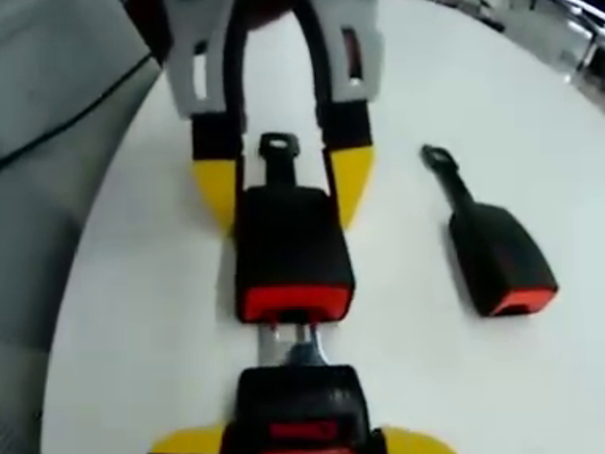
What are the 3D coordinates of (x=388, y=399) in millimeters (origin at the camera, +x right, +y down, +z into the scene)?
(40, 77, 134)

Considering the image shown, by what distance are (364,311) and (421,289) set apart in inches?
1.54

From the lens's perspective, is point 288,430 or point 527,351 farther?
point 527,351

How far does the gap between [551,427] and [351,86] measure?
212mm

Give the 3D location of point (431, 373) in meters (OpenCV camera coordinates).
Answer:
(0.064, 0.070, 0.144)

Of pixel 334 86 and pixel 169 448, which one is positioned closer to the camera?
pixel 169 448

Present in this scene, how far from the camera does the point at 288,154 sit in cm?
22.6

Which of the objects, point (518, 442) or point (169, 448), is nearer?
point (169, 448)

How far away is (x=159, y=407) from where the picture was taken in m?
0.118

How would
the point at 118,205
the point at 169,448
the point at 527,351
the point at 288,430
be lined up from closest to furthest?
the point at 169,448 < the point at 288,430 < the point at 527,351 < the point at 118,205

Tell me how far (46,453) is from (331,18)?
228 mm

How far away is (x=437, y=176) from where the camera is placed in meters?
0.251

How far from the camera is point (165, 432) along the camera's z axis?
112mm

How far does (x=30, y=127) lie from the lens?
0.538 ft

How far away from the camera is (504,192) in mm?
259

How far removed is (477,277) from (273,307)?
0.381 feet

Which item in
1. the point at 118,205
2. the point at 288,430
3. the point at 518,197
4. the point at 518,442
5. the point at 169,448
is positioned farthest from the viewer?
the point at 518,197

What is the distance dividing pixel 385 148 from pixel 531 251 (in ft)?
0.467

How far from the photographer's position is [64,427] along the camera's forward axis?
0.333ft

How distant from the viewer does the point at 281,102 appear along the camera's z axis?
296mm

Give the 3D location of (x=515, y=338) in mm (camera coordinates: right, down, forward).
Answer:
(128, 61, 163)

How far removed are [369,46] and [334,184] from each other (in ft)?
0.229

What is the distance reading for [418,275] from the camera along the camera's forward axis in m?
0.184
